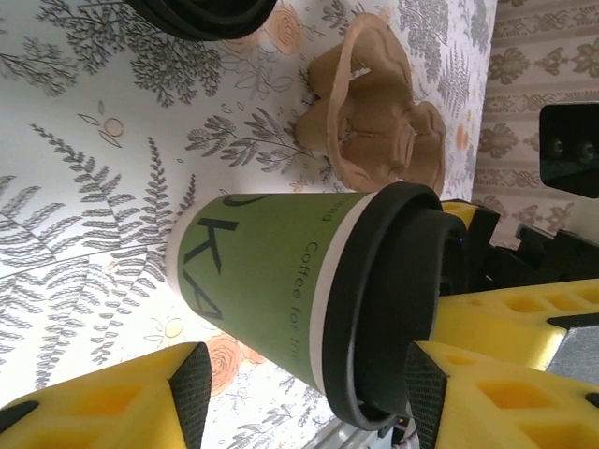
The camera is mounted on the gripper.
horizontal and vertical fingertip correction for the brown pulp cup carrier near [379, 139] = right 55 millimeters, up 10 millimeters
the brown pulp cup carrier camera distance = 274 millimeters
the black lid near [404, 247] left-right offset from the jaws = right 29 millimeters
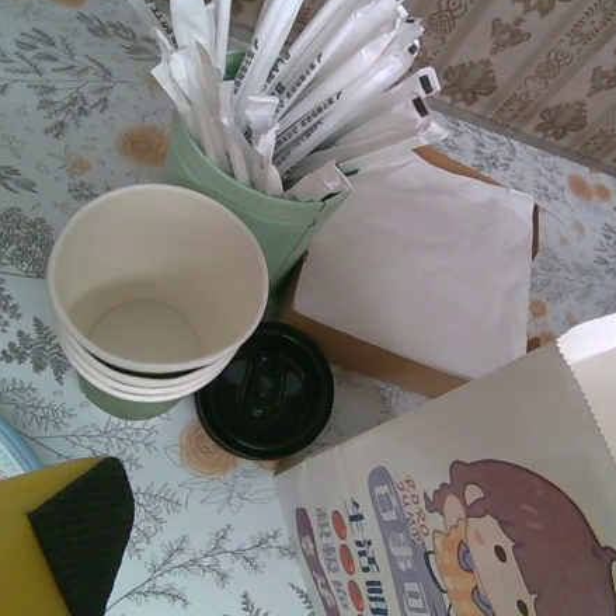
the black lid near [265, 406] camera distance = 369 millimeters
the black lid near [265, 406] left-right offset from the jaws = left 83 millimeters
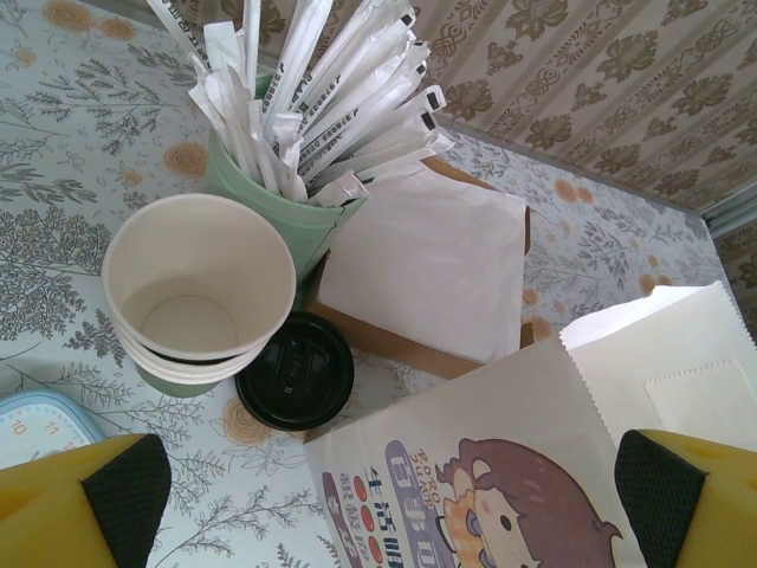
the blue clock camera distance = 273 millimeters
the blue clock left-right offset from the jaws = left 206 millimeters
